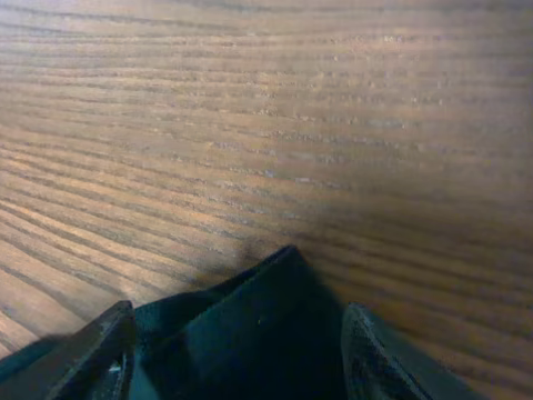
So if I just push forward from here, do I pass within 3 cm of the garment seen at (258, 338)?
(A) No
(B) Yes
(B)

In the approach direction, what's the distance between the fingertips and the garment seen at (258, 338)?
1.2 cm

